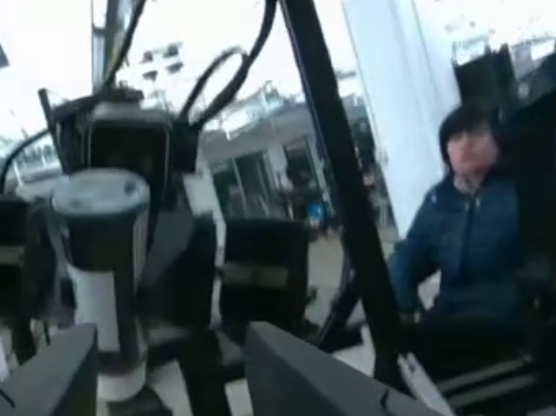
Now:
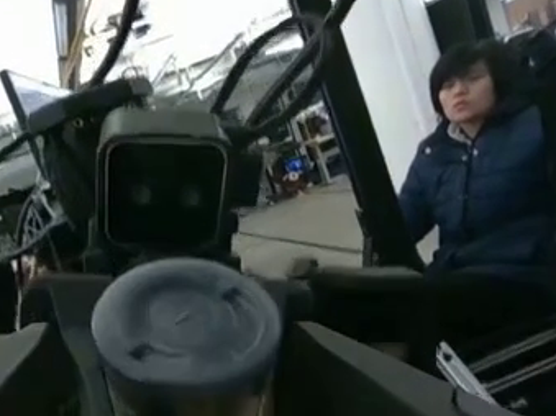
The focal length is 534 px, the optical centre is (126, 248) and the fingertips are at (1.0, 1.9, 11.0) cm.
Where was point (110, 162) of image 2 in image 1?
[93, 136]
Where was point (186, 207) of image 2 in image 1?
[143, 168]
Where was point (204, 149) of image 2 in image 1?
[155, 131]
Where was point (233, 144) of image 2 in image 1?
[174, 129]
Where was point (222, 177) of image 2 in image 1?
[165, 149]
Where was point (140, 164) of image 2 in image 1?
[115, 141]
